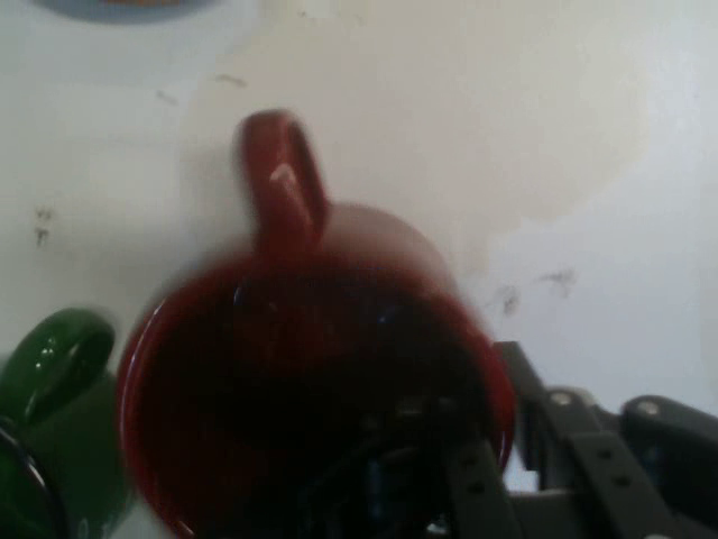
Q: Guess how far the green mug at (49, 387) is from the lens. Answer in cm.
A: About 21 centimeters.
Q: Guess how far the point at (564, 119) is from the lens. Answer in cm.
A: About 24 centimeters.
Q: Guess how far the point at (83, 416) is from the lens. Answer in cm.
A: About 23 centimeters.
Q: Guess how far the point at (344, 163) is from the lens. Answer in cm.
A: About 25 centimeters.
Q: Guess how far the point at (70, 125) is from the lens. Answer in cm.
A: About 26 centimeters.
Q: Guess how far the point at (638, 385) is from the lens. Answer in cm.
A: About 25 centimeters.
